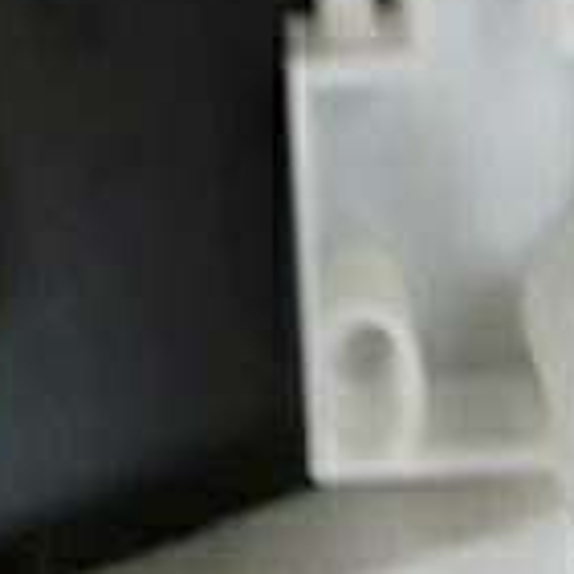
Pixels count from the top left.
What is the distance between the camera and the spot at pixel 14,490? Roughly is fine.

229 millimeters.

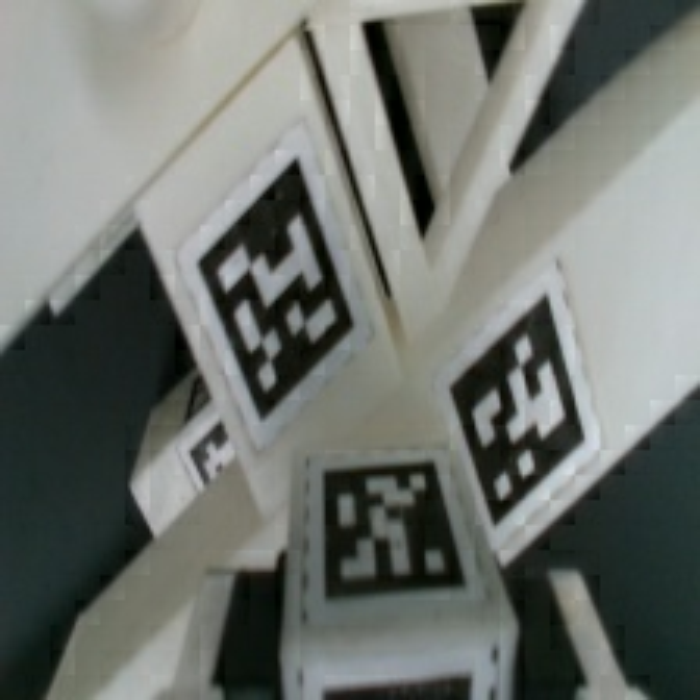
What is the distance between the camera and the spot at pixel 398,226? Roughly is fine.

105 millimeters.

